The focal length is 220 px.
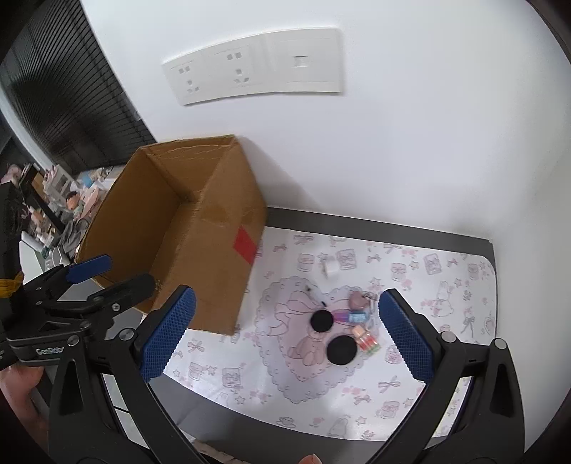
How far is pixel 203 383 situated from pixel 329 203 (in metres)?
0.46

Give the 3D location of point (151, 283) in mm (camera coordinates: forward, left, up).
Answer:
(132, 93, -40)

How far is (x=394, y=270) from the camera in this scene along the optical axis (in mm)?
389

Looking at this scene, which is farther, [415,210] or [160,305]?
[415,210]

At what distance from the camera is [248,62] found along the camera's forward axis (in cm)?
21.8

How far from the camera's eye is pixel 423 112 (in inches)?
8.41

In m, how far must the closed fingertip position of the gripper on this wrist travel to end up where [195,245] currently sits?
0.17

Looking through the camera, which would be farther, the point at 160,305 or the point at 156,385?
the point at 156,385

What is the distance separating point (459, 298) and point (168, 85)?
66.2cm

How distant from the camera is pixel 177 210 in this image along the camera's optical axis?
0.56 metres

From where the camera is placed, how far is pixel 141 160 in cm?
41.7

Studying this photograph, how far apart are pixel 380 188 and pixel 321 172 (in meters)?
0.11

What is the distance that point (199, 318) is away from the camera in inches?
10.98

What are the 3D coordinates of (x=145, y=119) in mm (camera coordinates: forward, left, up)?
(344, 283, 218)

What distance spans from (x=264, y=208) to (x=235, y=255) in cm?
15.4

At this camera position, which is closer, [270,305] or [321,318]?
[321,318]

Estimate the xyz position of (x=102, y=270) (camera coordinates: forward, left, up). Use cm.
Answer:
(17.3, 19.3, -4.7)

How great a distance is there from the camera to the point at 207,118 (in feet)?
1.06

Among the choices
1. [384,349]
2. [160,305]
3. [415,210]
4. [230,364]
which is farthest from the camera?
[415,210]

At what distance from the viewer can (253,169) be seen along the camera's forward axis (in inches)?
16.39

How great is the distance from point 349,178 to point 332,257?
0.16 m

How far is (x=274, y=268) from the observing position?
1.448 feet

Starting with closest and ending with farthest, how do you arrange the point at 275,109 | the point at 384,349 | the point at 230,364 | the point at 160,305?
1. the point at 160,305
2. the point at 275,109
3. the point at 384,349
4. the point at 230,364

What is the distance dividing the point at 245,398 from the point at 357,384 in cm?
20.7

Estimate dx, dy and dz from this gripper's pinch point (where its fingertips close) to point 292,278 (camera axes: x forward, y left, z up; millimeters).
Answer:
(295, -15, -66)

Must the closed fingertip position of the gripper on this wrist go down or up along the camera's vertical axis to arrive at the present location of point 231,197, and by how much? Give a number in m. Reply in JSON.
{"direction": "up", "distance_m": 0.081}

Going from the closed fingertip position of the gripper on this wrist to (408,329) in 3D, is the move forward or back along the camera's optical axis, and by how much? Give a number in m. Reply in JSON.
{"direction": "back", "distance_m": 0.053}
